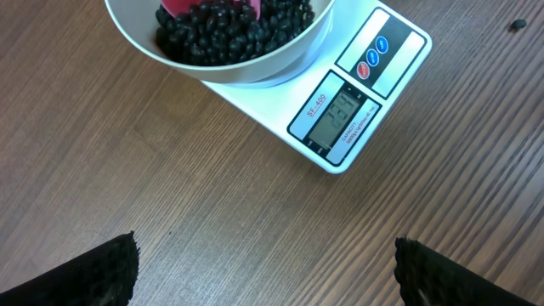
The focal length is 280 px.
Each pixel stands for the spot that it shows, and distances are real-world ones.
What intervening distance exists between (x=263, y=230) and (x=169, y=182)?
4.04 inches

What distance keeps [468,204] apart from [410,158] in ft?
0.200

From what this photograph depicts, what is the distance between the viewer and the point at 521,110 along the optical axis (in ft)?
0.791

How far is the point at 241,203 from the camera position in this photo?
10.07 inches

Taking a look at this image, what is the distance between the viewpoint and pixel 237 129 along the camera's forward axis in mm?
267

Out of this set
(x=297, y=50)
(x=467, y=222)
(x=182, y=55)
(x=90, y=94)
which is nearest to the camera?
(x=297, y=50)

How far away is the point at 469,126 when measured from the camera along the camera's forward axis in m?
0.244

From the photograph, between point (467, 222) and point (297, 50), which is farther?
point (467, 222)

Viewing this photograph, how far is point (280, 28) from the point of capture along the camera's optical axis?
213mm

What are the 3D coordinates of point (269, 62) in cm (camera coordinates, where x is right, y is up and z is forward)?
(-0.3, 5.7, 17.3)

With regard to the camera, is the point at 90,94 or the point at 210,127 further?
the point at 90,94

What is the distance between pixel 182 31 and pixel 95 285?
198 millimetres

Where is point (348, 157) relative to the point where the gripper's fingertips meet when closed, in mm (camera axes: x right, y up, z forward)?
(65, 30, 140)

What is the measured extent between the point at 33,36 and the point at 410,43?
40.1 centimetres

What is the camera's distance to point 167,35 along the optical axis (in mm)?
222

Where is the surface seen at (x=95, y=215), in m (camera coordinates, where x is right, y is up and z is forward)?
(-0.175, -0.061, 0.270)

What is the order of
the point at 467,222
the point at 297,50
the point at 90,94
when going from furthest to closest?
1. the point at 90,94
2. the point at 467,222
3. the point at 297,50

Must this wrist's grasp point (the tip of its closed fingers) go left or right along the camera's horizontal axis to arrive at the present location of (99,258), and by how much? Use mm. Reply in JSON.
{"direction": "left", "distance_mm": 46}

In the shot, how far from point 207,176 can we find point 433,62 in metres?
0.238

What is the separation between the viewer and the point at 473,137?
242mm

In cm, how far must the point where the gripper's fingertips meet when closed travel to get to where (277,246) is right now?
15.9

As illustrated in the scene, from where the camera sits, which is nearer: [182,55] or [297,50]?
[297,50]

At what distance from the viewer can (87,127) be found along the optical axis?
286mm

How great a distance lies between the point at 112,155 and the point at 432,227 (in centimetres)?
30.9

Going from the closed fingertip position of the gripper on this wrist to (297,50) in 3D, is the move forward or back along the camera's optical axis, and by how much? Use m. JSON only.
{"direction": "forward", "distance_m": 0.084}

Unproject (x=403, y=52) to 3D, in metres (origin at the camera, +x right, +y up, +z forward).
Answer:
(0.115, 0.090, 0.241)

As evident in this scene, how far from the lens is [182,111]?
0.907 ft
